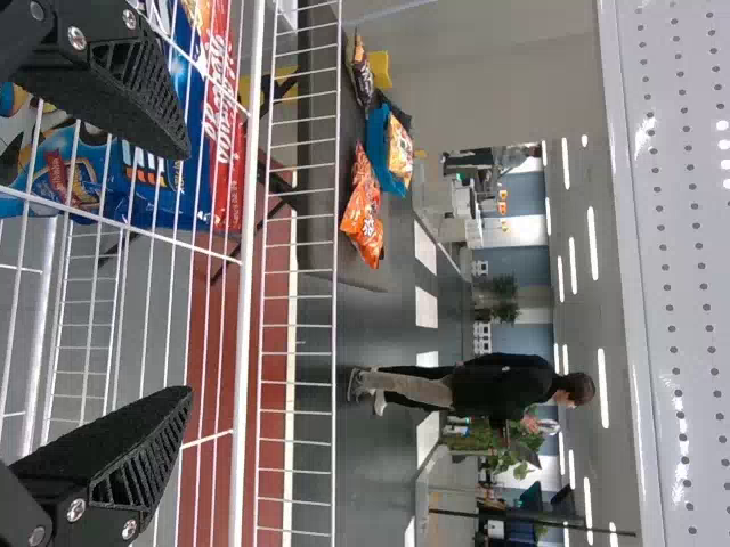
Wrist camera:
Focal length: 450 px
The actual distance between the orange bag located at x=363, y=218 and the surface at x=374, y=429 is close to 10 feet.
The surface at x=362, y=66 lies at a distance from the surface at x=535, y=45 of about 2 feet.
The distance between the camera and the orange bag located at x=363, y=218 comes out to 4 feet.
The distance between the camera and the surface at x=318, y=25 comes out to 4 feet.
